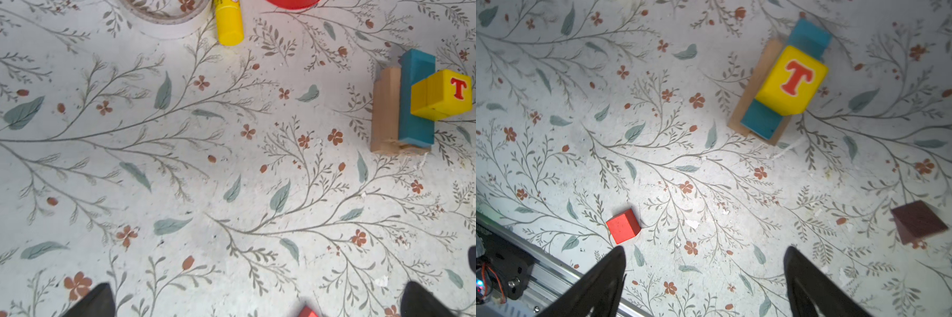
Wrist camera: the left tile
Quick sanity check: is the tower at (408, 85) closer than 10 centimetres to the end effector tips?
no
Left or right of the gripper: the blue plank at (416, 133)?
right
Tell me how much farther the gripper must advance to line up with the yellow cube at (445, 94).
16.8 centimetres
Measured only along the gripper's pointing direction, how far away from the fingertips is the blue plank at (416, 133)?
18.4 centimetres
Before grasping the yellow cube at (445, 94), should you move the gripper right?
yes
